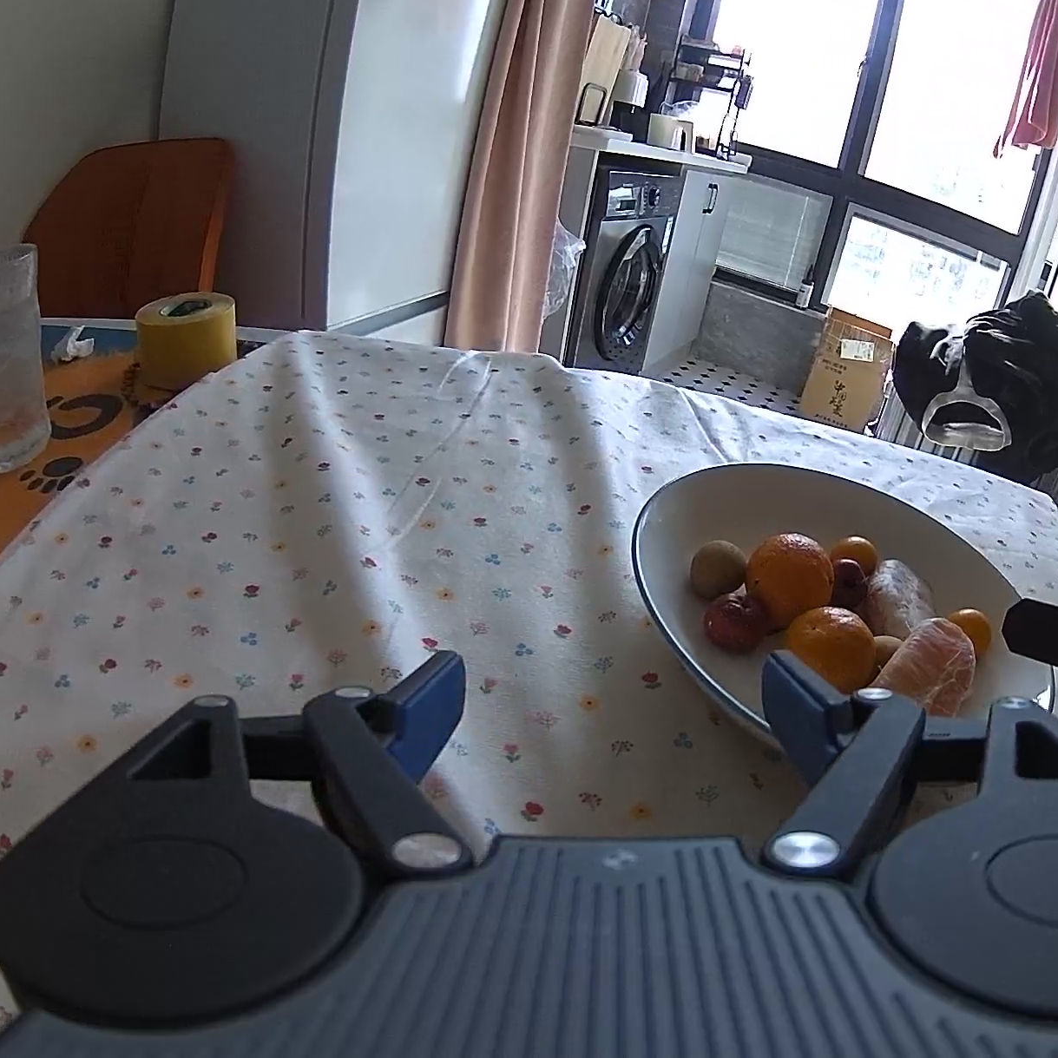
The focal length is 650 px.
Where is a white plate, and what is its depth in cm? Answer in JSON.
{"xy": [741, 503], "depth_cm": 32.8}
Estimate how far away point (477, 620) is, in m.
0.261
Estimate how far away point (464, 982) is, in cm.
4.1
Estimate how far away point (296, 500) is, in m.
0.291
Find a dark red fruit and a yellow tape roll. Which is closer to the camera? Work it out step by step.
Dark red fruit: at (736, 621), depth ~ 25.9 cm
Yellow tape roll: at (187, 335), depth ~ 36.1 cm
Comparison: 25.9 < 36.1
Closer: dark red fruit
